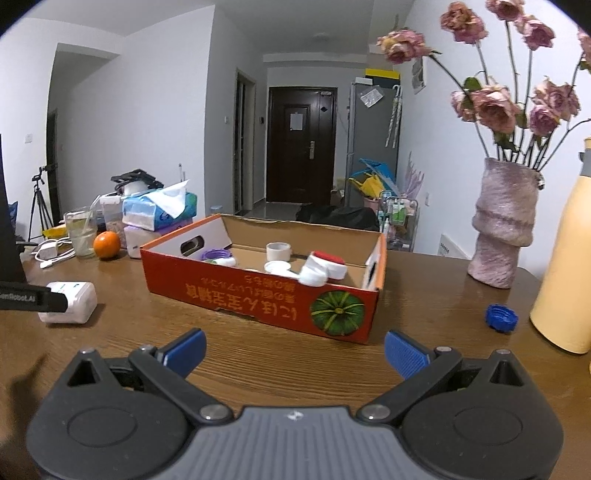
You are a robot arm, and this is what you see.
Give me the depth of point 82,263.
Roughly 0.463 m from the viewpoint.
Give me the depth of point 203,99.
Roughly 2.290 m from the viewpoint.
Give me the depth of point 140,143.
Roughly 2.509 m from the viewpoint.
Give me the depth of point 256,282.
Roughly 0.303 m from the viewpoint.
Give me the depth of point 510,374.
Roughly 0.066 m from the viewpoint.
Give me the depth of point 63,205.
Roughly 2.967 m from the viewpoint.
